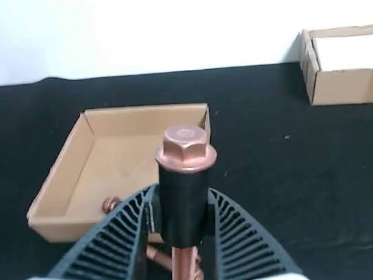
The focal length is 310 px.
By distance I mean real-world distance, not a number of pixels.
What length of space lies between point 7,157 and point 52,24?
0.197 metres

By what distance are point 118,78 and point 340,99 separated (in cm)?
32.3

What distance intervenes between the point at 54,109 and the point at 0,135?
0.080 meters

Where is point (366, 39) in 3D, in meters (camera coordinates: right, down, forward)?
(0.226, -0.127, 0.391)

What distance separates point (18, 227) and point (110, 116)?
6.13 inches

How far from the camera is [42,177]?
0.373 meters

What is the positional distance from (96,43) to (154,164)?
0.226m

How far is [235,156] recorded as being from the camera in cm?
34.7

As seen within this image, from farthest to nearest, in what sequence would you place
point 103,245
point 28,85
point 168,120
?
point 28,85 → point 168,120 → point 103,245

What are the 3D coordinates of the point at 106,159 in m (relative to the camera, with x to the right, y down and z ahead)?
(-0.096, 0.023, 0.372)

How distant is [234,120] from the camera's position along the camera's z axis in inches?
15.27

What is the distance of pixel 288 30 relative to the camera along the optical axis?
16.60 inches

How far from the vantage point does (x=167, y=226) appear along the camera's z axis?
12.3cm

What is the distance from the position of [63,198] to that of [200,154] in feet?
0.854

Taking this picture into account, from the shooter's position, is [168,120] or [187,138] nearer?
[187,138]

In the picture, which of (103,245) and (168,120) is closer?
(103,245)

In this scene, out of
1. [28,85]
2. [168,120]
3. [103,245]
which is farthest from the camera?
[28,85]

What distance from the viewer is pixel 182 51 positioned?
459mm

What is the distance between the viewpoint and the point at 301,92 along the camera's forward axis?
0.402 metres

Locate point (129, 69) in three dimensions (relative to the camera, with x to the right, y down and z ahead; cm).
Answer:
(-8.9, -11.1, 48.8)

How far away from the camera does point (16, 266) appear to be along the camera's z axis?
0.989 feet

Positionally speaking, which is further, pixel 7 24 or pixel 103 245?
pixel 7 24

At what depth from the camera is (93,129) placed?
1.289 feet
